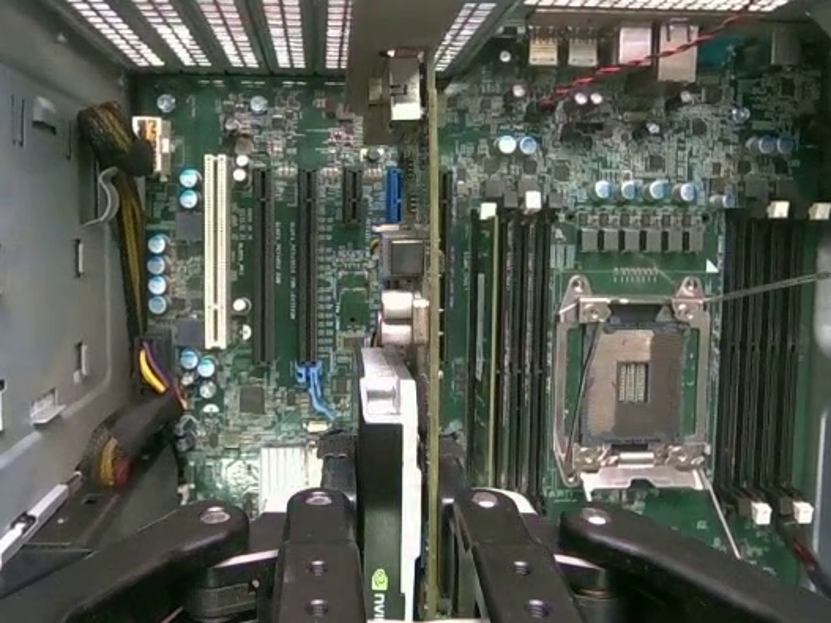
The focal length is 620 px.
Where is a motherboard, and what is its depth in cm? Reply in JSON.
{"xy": [320, 134], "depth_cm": 28.6}
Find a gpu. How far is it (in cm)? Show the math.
Pixel: (388, 447)
Opposite edges: (358, 483), (420, 483)
Span in pixels = 420 - 358 = 62 px
Physical span ≈ 1.2 cm
Distance = focal length × physical span / span in pixels = 620 × 1.2 / 62 = 12.0 cm
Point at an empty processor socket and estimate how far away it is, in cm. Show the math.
Pixel: (634, 376)
Opposite edges: (631, 295), (631, 481)
Span in pixels = 481 - 295 = 186 px
Physical span ≈ 8.8 cm
Distance = focal length × physical span / span in pixels = 620 × 8.8 / 186 = 29.3 cm
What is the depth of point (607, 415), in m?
0.298
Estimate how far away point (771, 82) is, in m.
0.295
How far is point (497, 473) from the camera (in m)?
0.294
